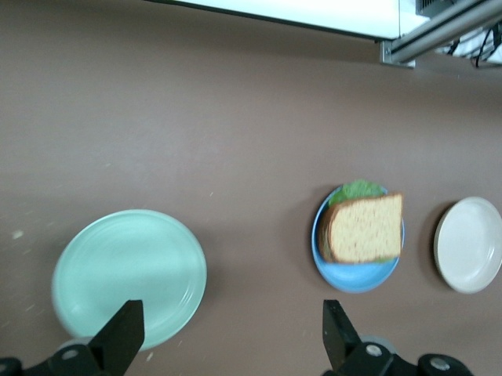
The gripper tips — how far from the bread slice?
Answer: Something like 15 inches.
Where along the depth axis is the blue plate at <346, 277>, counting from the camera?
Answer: About 22 inches.
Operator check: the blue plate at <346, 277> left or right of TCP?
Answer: From what I can see, right.
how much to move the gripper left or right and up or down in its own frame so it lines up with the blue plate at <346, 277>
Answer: You'd move 7 inches right and 5 inches down.
